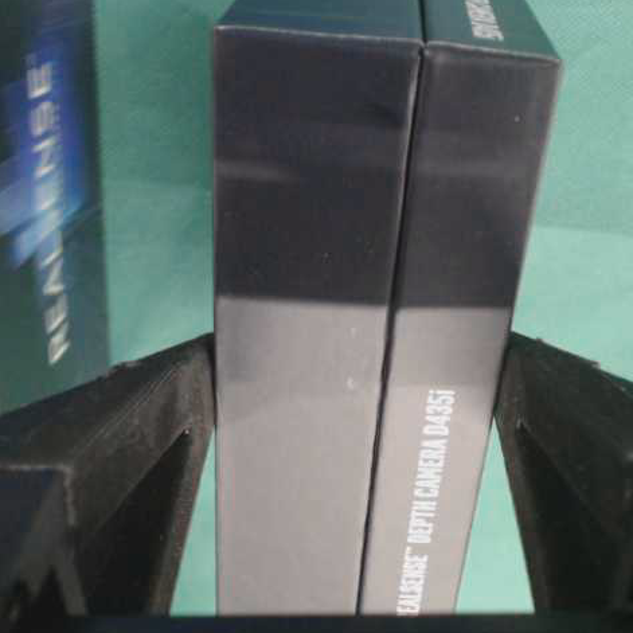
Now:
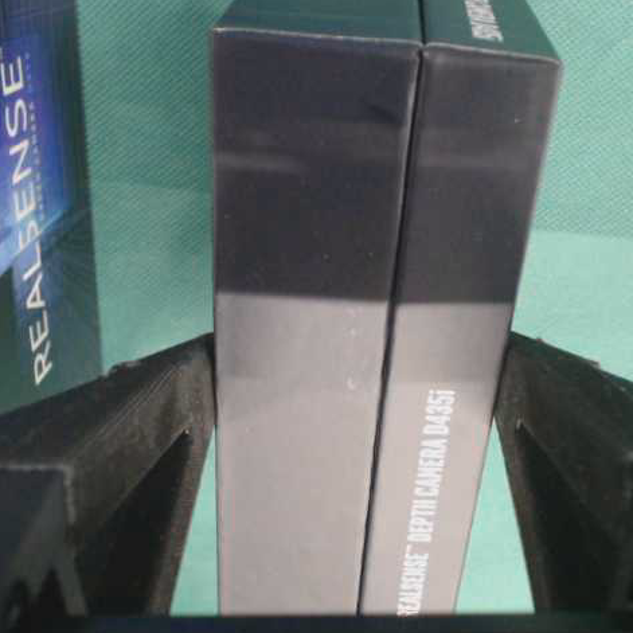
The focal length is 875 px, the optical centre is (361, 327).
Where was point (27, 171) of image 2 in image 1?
[50, 166]
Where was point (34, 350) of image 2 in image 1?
[51, 331]
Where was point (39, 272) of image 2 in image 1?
[60, 258]
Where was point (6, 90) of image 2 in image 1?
[31, 94]
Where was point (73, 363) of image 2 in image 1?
[85, 347]
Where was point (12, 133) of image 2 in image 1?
[37, 133]
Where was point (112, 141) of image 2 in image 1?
[124, 142]
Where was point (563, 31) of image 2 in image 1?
hidden
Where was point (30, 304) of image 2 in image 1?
[50, 287]
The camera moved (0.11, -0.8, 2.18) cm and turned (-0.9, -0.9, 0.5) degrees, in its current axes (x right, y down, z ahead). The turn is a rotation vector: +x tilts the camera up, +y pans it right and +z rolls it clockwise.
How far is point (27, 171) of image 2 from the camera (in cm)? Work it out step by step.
In image 1: (50, 166)
Lens distortion: small
Corrected for the turn = (50, 166) rotated by (0.9, 0.9, -0.5) degrees = (63, 155)
Disparity in x = 63 - 27 = 36 px
Pixels from centre = 63 - 361 = -298 px
Depth = (focal length × move right - pixels from centre × move ahead) / disparity = (875 × 0.11 - (-298) × 2.18) / 36 = (96.25 - (-649.64)) / 36 = 745.89 / 36 = 20.7 cm
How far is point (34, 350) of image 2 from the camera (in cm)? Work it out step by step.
In image 1: (51, 331)
Lens distortion: small
Corrected for the turn = (51, 331) rotated by (0.9, 0.9, -0.5) degrees = (66, 320)
Disparity in x = 66 - 34 = 32 px
Pixels from centre = 66 - 361 = -295 px
Depth = (focal length × move right - pixels from centre × move ahead) / disparity = (875 × 0.11 - (-295) × 2.18) / 32 = (96.25 - (-643.1)) / 32 = 739.35 / 32 = 23.1 cm
